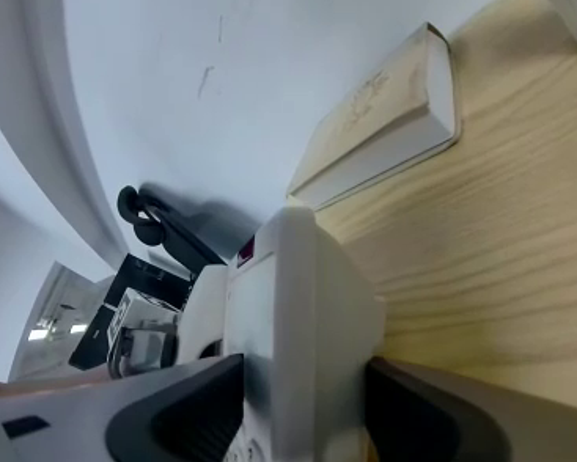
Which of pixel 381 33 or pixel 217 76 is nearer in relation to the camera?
pixel 381 33

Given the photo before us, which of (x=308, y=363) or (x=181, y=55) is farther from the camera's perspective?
(x=181, y=55)

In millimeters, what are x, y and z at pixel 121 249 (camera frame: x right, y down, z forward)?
(-1504, 147, 1910)

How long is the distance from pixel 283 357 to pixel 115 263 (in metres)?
2.596

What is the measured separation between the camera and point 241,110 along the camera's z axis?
1.343ft

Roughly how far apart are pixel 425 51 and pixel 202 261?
0.702 metres

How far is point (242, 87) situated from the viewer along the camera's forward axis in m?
0.365

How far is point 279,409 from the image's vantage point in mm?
65

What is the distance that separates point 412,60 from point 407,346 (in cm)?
22.0

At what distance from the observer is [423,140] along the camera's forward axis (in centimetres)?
15.8

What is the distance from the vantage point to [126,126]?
52.2cm

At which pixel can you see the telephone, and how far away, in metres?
[286, 319], 0.074 metres

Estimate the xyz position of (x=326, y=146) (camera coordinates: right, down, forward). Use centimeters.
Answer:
(4.1, -9.4, 25.5)

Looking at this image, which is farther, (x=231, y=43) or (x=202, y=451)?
(x=231, y=43)

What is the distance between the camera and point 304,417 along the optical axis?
63 mm

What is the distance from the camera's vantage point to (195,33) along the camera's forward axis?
0.975 feet

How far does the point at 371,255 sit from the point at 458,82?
0.176 metres

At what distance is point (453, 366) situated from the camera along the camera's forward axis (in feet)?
0.287
